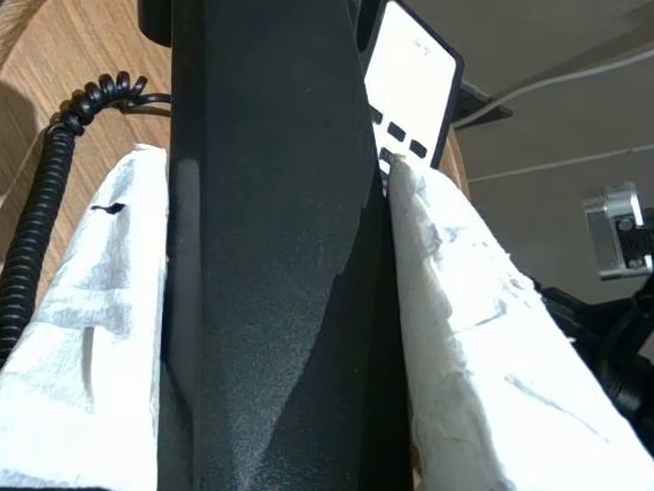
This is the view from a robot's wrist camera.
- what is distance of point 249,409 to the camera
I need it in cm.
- Around 9.3 cm
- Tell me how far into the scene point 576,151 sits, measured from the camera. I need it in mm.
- Around 1144 mm
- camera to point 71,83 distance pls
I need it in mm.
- Around 375 mm
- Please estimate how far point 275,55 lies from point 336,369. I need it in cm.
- Around 5.5 cm
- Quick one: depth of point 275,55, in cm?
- Around 12.5 cm
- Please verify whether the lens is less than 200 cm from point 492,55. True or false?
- True
